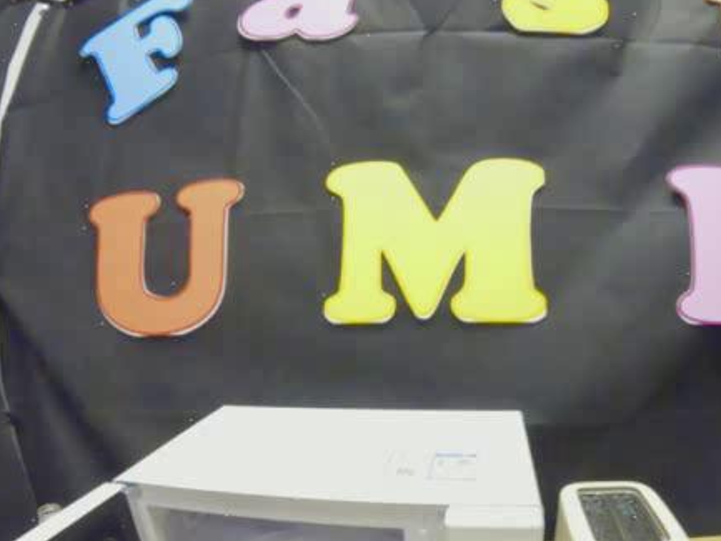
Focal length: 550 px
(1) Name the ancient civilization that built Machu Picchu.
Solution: The Inca
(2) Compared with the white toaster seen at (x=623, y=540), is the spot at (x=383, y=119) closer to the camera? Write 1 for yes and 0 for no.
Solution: 0
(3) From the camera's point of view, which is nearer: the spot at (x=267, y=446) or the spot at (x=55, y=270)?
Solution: The spot at (x=267, y=446)
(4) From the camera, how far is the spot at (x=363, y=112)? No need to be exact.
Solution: 939 mm
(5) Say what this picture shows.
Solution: It shows colourful letters on a black backdrop above an open white microwave and what looks like a white toaster.
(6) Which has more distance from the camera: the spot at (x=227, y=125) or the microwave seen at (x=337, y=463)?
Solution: The spot at (x=227, y=125)
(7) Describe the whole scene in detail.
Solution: Large colourful letters are attached to a wrinkled black backdrop, including a blue F, an orange U and a yellow M, with others cut off by the edges of the view. Below them is a white microwave with its door open. A smaller white appliance that looks like a toaster is to its right.
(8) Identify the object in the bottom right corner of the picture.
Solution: It looks like a white toaster with a dark slotted top.
